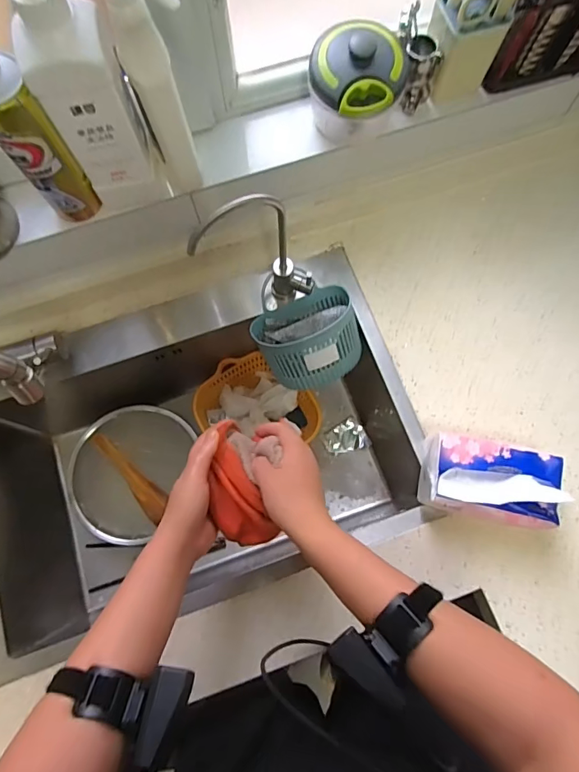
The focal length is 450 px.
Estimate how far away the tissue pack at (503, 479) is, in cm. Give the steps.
Endpoints: (420, 469), (571, 498)
Actual span ≈ 20.3 cm
Span in the image = √((571 - 420)² + (498 - 469)²) = 154 px
Depth = focal length · actual span / span in the image = 450 · 20.3 / 154 = 59.3 cm
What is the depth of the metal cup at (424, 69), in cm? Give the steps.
Endpoints: (422, 34), (412, 115)
Actual span ≈ 10.7 cm
Span in the image = √((422 - 412)² + (115 - 34)²) = 82 px
Depth = focal length · actual span / span in the image = 450 · 10.7 / 82 = 58.7 cm
